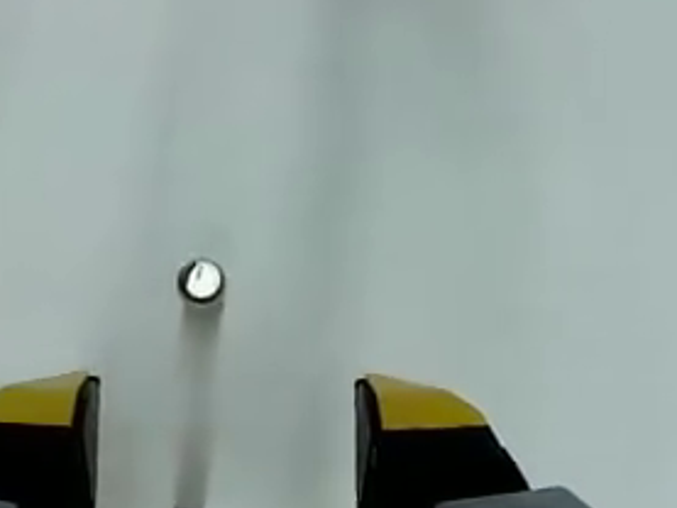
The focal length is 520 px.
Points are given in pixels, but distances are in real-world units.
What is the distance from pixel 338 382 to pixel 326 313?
1.18 inches

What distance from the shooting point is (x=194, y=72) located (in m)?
0.228

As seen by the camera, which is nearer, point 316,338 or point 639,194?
point 316,338

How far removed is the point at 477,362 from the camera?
23.3cm

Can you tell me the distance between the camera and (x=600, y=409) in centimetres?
24.5

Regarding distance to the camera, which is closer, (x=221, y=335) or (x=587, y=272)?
(x=221, y=335)

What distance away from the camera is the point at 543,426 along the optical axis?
235 mm

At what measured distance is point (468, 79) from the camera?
26.5 centimetres

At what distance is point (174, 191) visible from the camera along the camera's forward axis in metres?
0.215

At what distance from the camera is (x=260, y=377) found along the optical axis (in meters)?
0.209

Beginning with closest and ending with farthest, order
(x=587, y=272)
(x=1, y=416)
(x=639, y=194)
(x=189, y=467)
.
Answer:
(x=1, y=416), (x=189, y=467), (x=587, y=272), (x=639, y=194)

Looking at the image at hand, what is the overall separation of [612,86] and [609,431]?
0.676 feet

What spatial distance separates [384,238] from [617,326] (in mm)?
147

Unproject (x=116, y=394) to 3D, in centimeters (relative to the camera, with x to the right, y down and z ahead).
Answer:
(-8.7, 6.0, 19.3)

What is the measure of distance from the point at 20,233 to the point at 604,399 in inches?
11.82

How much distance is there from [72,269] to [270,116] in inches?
4.49

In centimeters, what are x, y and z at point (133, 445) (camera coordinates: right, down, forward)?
(-7.8, 8.2, 19.1)

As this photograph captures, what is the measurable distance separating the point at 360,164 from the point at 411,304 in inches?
2.67

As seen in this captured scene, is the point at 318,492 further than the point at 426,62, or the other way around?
the point at 426,62

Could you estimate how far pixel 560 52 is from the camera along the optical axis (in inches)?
11.36

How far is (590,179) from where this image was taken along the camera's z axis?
0.892ft

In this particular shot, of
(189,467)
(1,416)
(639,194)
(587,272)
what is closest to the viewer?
(1,416)

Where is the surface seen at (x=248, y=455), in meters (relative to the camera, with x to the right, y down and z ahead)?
(-0.033, 0.084, 0.201)
